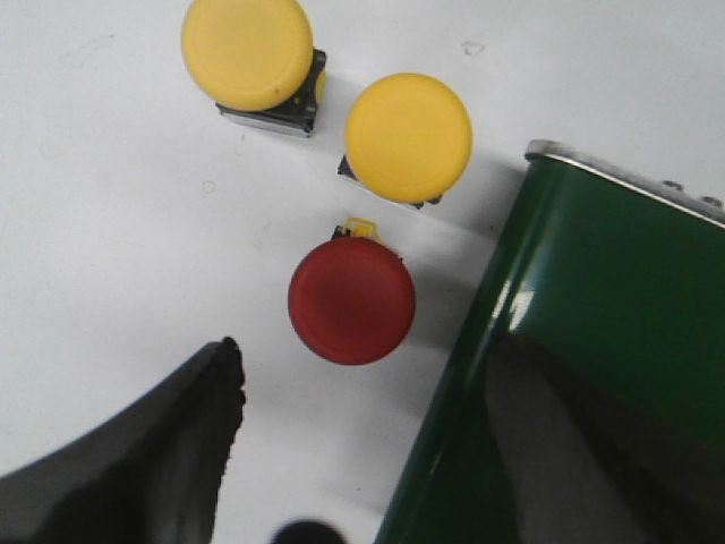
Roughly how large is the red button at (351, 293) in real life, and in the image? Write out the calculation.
Physical size: about 3.8 cm
Edge pixels: (351, 238), (351, 364)
Size in pixels = 364 - 238 = 126 px
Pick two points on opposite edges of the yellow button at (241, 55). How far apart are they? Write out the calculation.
Physical size: about 3.7 cm
Edge pixels: (184, 55), (312, 55)
Size in pixels = 312 - 184 = 128 px
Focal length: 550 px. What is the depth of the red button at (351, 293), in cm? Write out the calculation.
Depth = focal length * physical size / size in pixels = 550 * 3.8 / 126 = 16.6 cm
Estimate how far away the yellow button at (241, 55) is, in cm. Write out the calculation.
Depth = focal length * physical size / size in pixels = 550 * 3.7 / 128 = 15.9 cm
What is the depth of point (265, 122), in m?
0.215
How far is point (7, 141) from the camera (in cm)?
23.5
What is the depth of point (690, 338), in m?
0.174
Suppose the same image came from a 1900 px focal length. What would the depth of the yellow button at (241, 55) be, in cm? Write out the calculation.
Depth = focal length * physical size / size in pixels = 1900 * 3.7 / 128 = 54.9 cm
